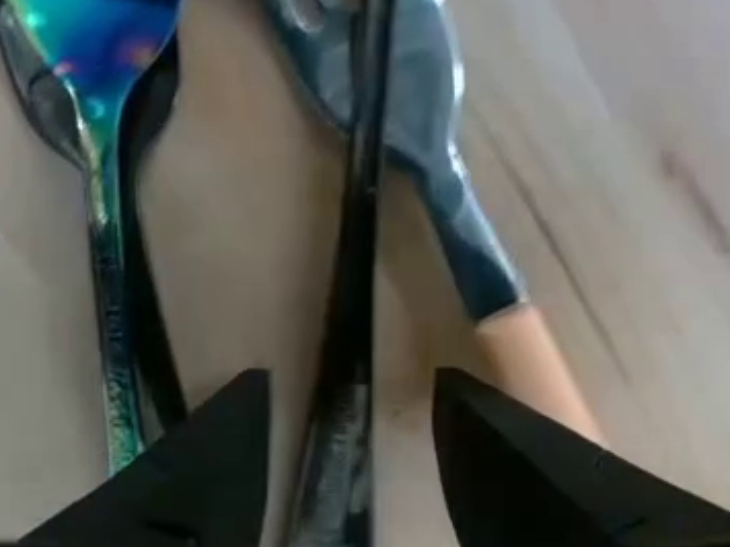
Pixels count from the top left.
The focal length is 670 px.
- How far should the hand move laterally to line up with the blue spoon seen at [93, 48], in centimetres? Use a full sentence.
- To line the gripper up with the blue spoon seen at [93, 48], it needs to move 3.9 centimetres to the left.
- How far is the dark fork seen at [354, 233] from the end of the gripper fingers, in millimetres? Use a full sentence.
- From the end effector fingertips to the dark fork seen at [354, 233] it is 28 millimetres.
